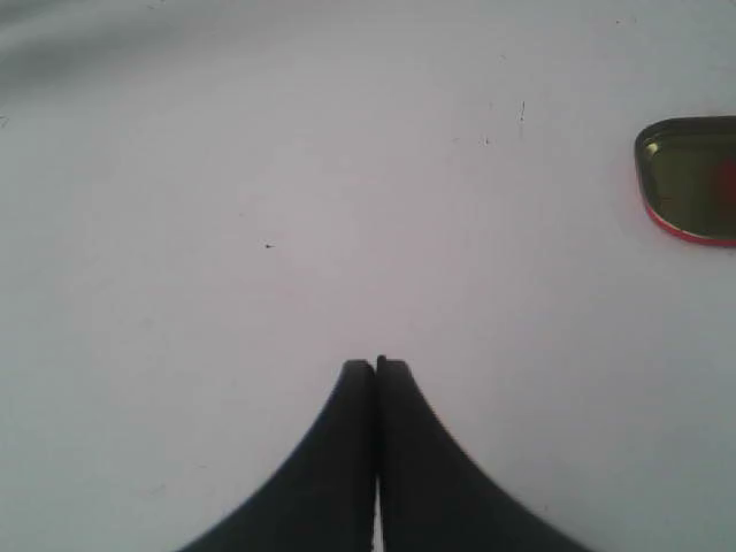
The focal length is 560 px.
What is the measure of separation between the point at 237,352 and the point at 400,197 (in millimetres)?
121

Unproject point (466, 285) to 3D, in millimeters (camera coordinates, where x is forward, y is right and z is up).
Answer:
(267, 47, -17)

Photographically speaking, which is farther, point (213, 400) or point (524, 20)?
point (524, 20)

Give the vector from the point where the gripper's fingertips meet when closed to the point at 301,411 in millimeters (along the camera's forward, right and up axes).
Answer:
(120, -29, -36)

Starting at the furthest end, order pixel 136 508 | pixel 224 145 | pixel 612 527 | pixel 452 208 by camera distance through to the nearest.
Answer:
pixel 224 145
pixel 452 208
pixel 136 508
pixel 612 527

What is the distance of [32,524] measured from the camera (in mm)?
232

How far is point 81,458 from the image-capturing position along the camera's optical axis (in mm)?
246

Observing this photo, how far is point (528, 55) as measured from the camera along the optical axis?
1.227ft

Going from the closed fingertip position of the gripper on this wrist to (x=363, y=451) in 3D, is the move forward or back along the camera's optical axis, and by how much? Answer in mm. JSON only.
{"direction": "back", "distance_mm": 36}

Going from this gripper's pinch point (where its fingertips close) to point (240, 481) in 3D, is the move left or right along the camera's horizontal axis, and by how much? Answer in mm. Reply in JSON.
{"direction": "left", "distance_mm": 51}

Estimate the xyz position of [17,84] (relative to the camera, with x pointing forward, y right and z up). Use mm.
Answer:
(471, -286, 136)

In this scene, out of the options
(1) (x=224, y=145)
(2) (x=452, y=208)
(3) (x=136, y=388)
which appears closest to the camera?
(3) (x=136, y=388)

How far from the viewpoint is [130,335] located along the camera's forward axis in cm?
28.0

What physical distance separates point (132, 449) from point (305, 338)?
8.5cm

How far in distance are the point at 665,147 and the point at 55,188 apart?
364 millimetres

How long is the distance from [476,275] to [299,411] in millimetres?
103

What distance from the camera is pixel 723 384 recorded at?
0.220 m

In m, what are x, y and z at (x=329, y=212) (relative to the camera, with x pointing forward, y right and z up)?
(0.314, -0.020, 0.021)

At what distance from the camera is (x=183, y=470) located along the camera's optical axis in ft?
0.761

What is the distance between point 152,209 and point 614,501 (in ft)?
0.910

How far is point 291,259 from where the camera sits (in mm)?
294

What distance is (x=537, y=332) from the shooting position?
0.246 m

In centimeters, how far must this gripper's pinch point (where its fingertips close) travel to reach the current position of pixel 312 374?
13.3

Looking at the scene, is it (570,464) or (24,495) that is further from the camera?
(24,495)

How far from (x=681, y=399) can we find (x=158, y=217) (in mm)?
277

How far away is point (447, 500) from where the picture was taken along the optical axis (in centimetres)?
6.9

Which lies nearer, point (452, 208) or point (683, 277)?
point (683, 277)
